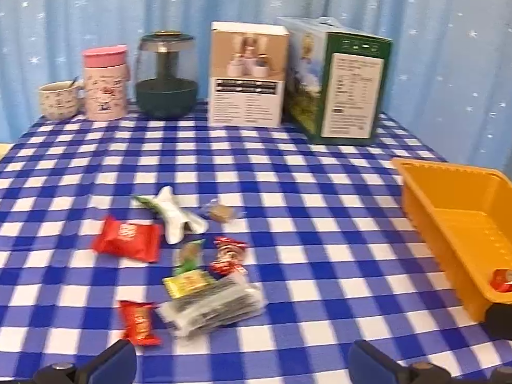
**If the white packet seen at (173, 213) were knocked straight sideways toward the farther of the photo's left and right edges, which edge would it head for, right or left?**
right

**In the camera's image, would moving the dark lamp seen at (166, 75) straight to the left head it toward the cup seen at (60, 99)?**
yes

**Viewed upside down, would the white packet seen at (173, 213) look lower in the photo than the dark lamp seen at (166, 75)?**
no

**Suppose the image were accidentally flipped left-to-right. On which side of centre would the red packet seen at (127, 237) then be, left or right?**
right

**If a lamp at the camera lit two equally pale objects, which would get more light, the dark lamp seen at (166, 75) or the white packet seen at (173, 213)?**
the white packet

